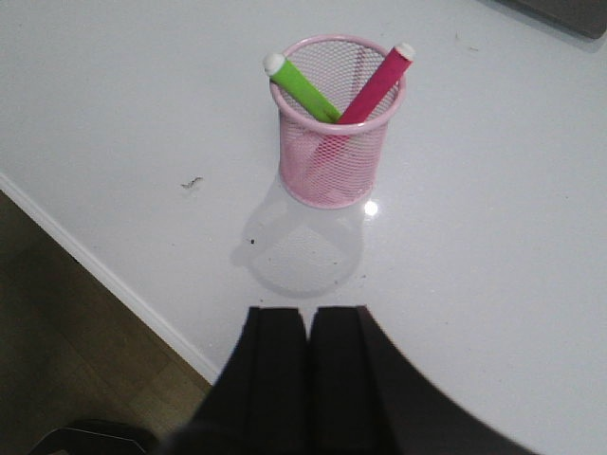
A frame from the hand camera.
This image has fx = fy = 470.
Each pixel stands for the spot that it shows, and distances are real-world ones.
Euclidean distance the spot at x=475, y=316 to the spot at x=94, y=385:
37.2 in.
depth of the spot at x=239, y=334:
12.7 in.
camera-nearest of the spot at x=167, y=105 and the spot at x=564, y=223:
The spot at x=564, y=223.
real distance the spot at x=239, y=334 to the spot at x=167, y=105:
8.9 in.
